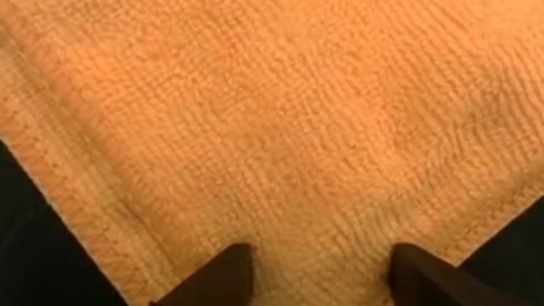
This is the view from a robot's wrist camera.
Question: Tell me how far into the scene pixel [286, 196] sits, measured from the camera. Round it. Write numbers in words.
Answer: ten centimetres

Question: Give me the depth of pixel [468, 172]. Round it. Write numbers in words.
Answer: eleven centimetres

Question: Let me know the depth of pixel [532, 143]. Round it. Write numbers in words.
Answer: eleven centimetres

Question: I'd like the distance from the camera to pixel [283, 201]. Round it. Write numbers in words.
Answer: ten centimetres

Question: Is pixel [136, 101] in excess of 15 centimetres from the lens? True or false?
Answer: false

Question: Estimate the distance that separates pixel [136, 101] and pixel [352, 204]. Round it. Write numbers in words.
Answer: five centimetres

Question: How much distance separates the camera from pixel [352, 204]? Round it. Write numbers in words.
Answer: ten centimetres

